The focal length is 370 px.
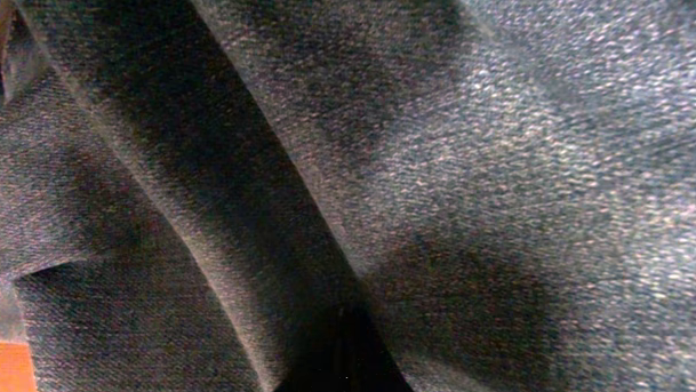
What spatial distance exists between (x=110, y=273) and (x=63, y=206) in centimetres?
2.1

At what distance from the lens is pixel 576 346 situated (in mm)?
75

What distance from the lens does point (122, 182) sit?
3.77 inches

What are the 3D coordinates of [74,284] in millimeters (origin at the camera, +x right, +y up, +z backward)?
(-74, -24, -99)

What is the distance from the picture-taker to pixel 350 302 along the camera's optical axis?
9.4cm

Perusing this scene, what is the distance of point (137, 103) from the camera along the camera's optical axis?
7.9cm

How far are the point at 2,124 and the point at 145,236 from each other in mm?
43

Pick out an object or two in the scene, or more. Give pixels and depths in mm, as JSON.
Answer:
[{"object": "jeans", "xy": [463, 159], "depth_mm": 75}]

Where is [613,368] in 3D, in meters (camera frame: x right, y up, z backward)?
(0.053, -0.034, -0.073)

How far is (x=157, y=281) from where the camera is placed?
0.10 m

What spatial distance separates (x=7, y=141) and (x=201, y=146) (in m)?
0.05

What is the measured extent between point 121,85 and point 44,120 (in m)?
0.03

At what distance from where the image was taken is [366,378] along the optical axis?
60 mm

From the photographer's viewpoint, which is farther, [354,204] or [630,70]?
[354,204]

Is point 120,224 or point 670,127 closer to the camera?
point 670,127

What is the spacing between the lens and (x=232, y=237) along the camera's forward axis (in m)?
0.09

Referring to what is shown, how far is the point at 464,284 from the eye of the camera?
0.265ft
